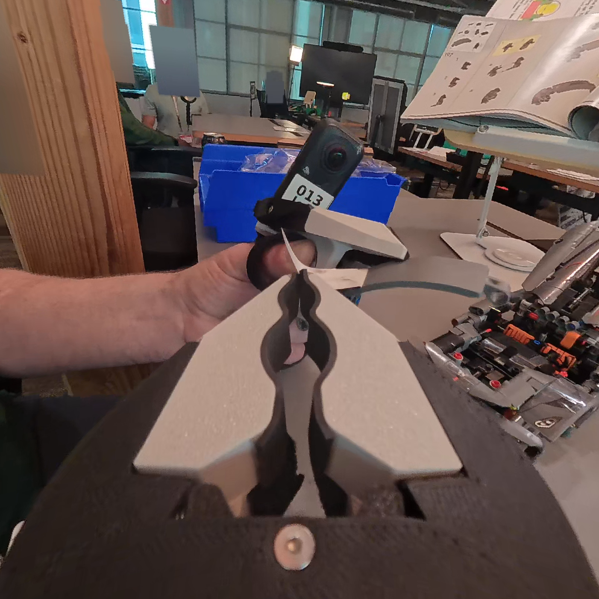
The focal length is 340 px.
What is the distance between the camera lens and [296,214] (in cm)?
20.5

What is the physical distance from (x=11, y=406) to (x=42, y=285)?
130 mm

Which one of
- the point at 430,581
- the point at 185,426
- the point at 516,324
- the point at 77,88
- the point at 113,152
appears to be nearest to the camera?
the point at 430,581

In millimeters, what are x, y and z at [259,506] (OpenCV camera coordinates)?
(-22, 115, 187)

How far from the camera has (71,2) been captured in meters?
0.471

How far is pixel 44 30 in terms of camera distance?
476mm

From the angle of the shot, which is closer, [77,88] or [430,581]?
[430,581]

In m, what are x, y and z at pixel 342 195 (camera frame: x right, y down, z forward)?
(0.062, -0.152, 0.507)

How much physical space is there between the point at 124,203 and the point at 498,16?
0.717 meters

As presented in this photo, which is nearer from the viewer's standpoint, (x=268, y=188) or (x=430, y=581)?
(x=430, y=581)

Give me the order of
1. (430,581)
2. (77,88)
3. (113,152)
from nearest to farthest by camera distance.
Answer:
(430,581) → (77,88) → (113,152)

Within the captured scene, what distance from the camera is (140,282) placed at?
0.998 ft

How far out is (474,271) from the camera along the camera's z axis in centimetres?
13.5

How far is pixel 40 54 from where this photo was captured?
48.6 centimetres

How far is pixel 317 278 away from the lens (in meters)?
0.126

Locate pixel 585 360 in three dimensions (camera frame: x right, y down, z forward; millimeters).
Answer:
(228, 49, 273)

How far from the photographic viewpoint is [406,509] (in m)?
0.058

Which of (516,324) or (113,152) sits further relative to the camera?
(113,152)

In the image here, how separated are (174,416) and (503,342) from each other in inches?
11.44

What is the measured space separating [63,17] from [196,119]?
2011 millimetres

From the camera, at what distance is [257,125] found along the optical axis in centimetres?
229.5

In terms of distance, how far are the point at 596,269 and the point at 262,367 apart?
0.366 meters

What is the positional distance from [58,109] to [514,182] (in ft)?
8.346
